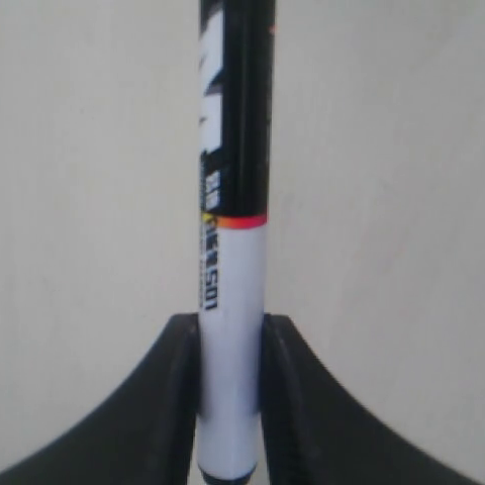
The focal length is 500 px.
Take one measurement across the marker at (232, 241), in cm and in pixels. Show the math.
Actual span ≈ 1.3 cm
Endpoints: (200, 241), (265, 242)
Apparent span = sqrt((265 - 200)^2 + (242 - 241)^2) = 65 px
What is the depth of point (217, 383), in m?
0.104
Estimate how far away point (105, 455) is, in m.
0.063
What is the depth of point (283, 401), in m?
0.085
